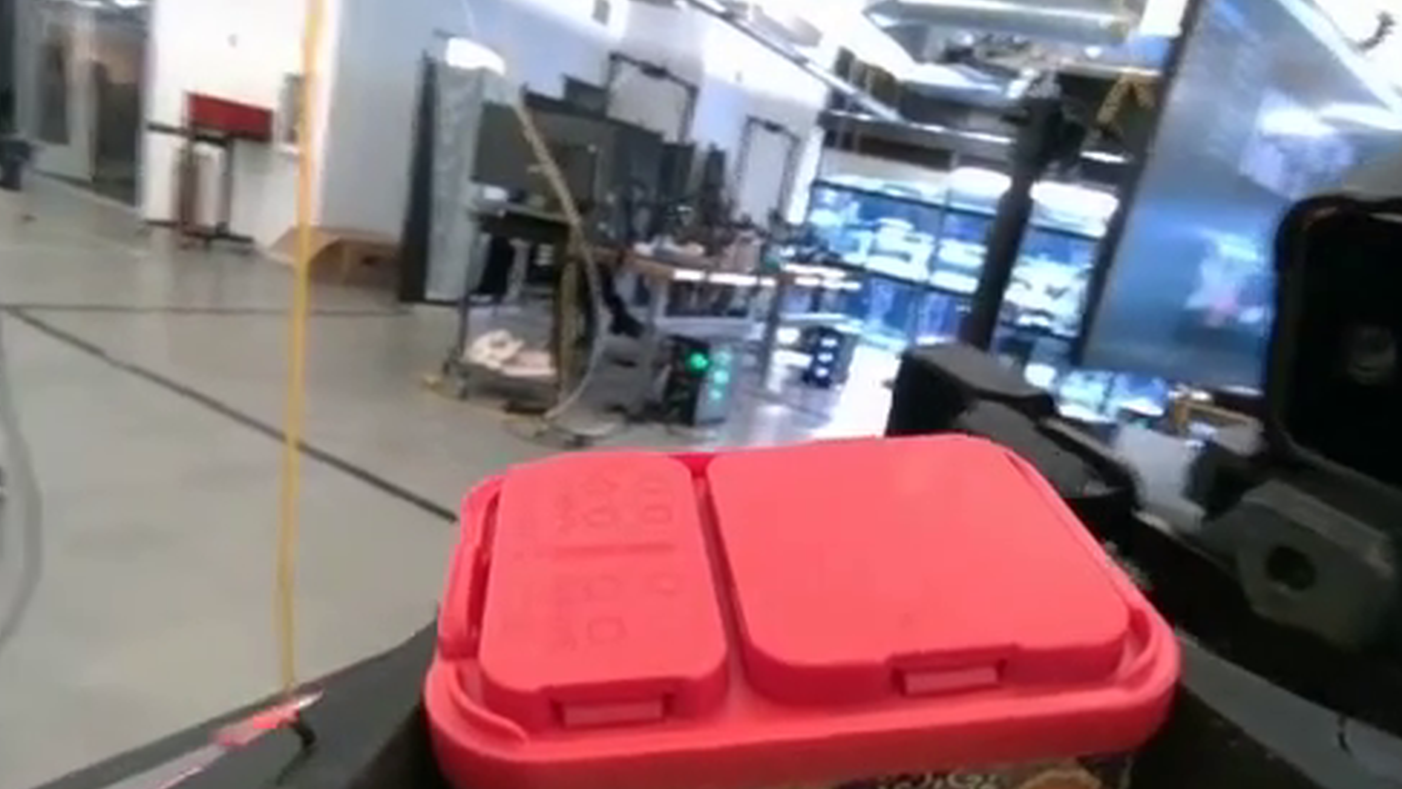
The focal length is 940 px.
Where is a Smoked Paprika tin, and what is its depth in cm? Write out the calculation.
Location: (801, 678)
Edges: (427, 709), (1164, 709)
Span in pixels = 1164 − 427 = 737 px
Physical span ≈ 6.2 cm
Distance from the camera = focal length × physical span / span in pixels = 940 × 6.2 / 737 = 7.9 cm
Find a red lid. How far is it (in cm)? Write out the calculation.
Location: (821, 611)
Edges: (443, 638), (1135, 591)
Span in pixels = √((1135 − 443)² + (638 − 591)²) = 694 px
Physical span ≈ 6.3 cm
Distance from the camera = focal length × physical span / span in pixels = 940 × 6.3 / 694 = 8.5 cm
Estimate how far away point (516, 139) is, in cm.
444.9
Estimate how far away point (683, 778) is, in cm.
7.7
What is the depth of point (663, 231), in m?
5.177
